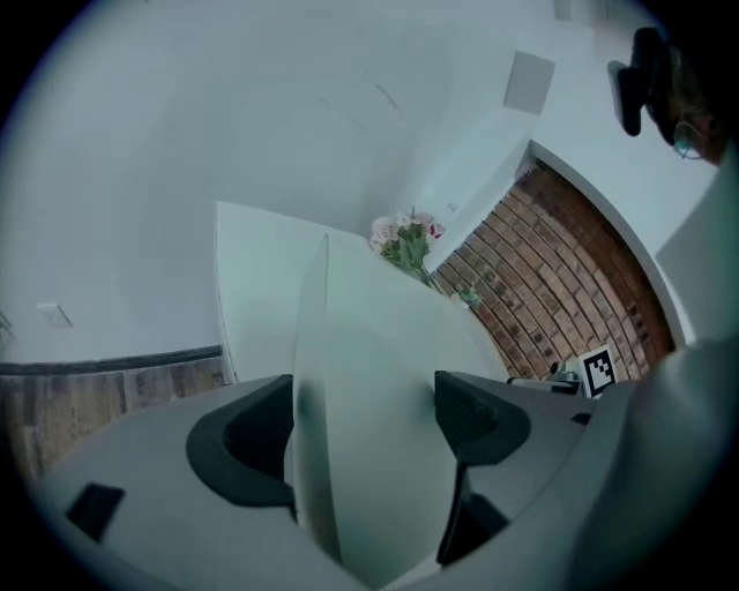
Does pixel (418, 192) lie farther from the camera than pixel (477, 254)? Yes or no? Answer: No.
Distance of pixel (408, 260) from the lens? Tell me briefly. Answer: 42.7 centimetres.
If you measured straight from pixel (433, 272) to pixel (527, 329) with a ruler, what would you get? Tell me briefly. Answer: 49.2 centimetres
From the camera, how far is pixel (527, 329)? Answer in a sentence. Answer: I'd say 56.8 centimetres.
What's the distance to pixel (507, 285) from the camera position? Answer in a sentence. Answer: It's about 61.8 centimetres away.
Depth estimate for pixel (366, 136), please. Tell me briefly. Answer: Close to 32.4 centimetres.
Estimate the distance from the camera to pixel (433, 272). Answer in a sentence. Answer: The camera is 82.5 centimetres from pixel (433, 272).
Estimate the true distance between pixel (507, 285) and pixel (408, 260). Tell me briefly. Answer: 52.2 centimetres or so.
